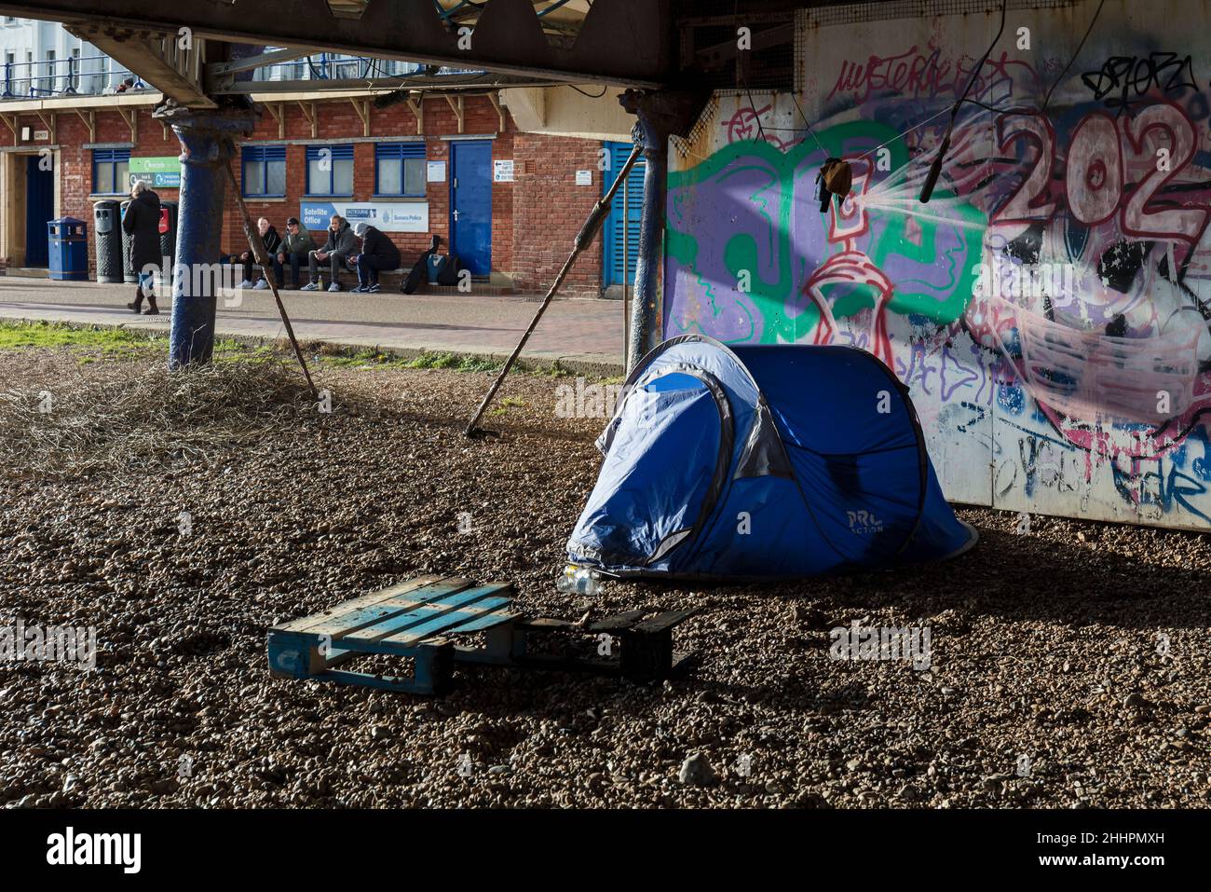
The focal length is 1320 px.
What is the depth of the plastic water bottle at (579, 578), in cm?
653.5
